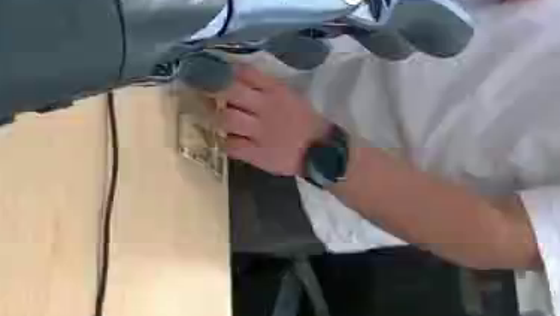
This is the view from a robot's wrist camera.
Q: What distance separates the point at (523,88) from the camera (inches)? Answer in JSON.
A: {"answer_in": 28.6}
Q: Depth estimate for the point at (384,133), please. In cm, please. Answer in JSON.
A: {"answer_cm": 81.3}
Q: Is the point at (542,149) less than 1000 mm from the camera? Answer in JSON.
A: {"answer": true}
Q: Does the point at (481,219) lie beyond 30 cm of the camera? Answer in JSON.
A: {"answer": true}
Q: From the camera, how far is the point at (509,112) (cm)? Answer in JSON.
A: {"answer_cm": 72.8}
